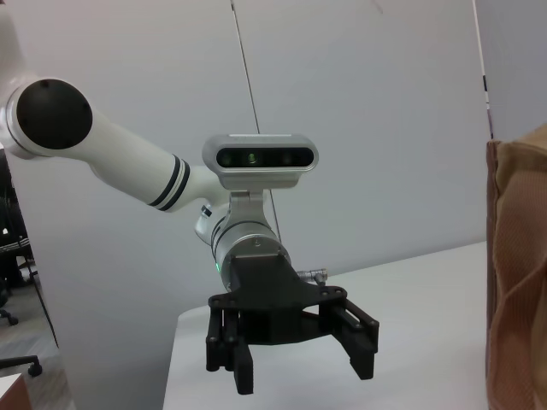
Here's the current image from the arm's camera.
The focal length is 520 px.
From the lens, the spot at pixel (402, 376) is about 54.3 cm away.
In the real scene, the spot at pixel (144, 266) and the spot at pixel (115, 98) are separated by 27.5 cm, point to point.
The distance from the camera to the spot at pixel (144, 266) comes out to 86.0 cm.
